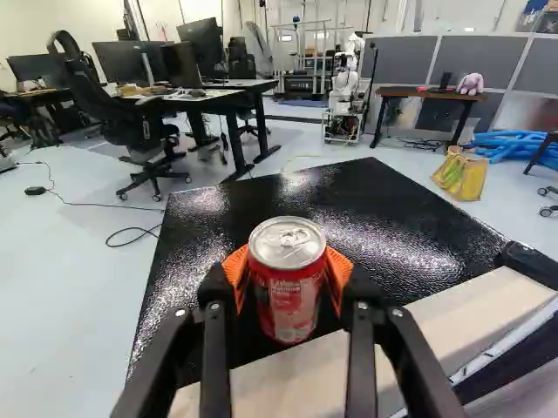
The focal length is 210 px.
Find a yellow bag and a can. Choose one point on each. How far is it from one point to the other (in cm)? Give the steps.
Yellow bag: pixel (462, 173), depth ≈ 171.3 cm
Can: pixel (285, 244), depth ≈ 15.2 cm
Gap across the image ≈ 151.4 cm
Depth gap = 171.3 - 15.2 = 156.1 cm
Total distance = √(gap across the image² + depth gap²) = √(151.4² + 156.1²) = 217.5 cm
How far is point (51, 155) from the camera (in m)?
2.922
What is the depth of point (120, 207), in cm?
177.3
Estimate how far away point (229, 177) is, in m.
2.113
